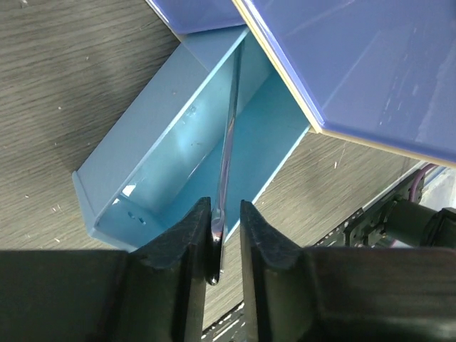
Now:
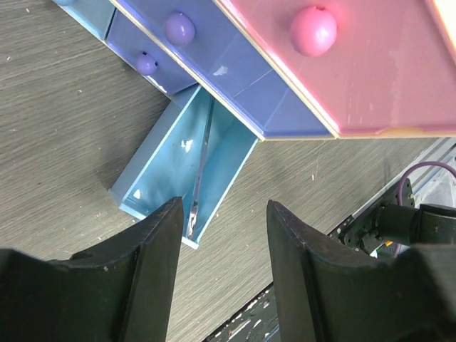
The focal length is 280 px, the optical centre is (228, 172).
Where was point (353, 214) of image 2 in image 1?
[363, 207]
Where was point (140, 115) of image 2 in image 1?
[129, 59]
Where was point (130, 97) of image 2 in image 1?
[115, 27]
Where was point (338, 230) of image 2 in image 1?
[346, 224]
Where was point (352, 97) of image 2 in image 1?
out of view
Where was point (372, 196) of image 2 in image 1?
[386, 187]
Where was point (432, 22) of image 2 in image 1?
out of view
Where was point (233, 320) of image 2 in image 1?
[220, 322]
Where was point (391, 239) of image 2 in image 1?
[397, 238]
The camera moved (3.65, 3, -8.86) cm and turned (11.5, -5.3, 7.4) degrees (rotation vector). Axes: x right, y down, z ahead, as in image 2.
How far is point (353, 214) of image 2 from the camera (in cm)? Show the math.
In image 1: (363, 207)
Lens distortion: small
Corrected for the turn = (363, 207) rotated by (-11.5, 5.3, -7.4) degrees = (411, 248)
Shift in x = 411 − 353 = 58 px
Pixels from centre = 411 − 228 = 183 px
Depth = (focal length × move right − pixels from centre × move ahead) / shift = (280 × 3.65 − 183 × (-8.86)) / 58 = (1022 − (-1621.38)) / 58 = 2643.38 / 58 = 45.6 cm
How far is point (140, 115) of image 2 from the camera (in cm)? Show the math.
In image 1: (129, 59)
Lens distortion: small
Corrected for the turn = (129, 59) rotated by (-11.5, 5.3, -7.4) degrees = (153, 133)
Shift in y = 133 − 115 = 18 px
Pixels from centre = 133 − 172 = -39 px
Depth = (focal length × move down − pixels from centre × move ahead) / shift = (280 × 3 − (-39) × (-8.86)) / 18 = (840 − 345.54) / 18 = 494.46 / 18 = 27.5 cm
